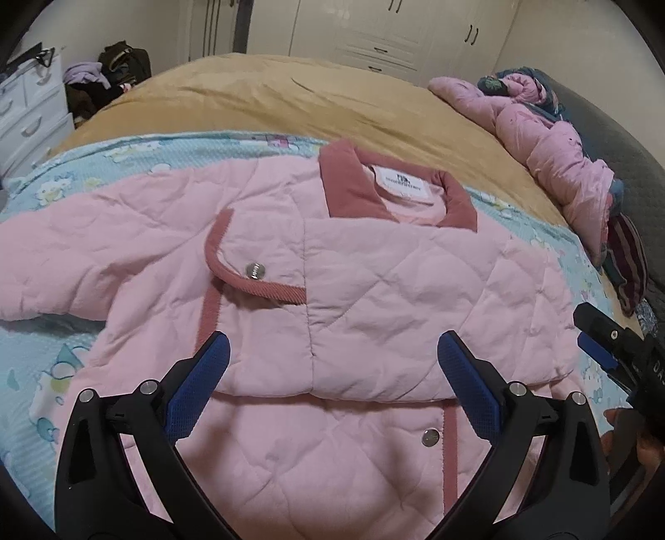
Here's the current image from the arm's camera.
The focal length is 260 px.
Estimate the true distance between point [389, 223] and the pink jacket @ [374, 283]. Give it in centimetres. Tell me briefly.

As the crow flies, point [389, 223] to the pink jacket @ [374, 283] is 7.5 centimeters.

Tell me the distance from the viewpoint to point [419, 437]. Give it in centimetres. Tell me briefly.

The estimated depth of point [419, 437] from the camera is 14.9 centimeters.

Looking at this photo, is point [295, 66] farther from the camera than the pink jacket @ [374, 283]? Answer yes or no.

yes

